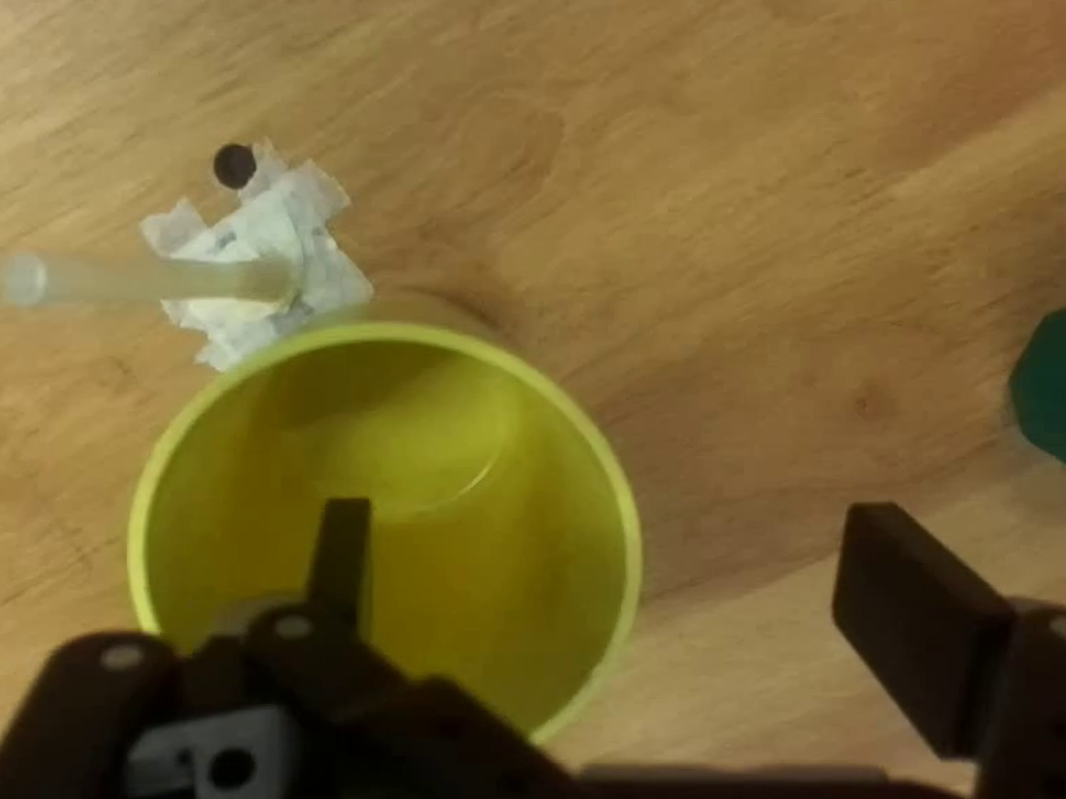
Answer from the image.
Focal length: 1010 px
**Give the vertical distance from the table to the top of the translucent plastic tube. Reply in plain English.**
Measured up from the table, the highest point of the translucent plastic tube is at 0.096 m.

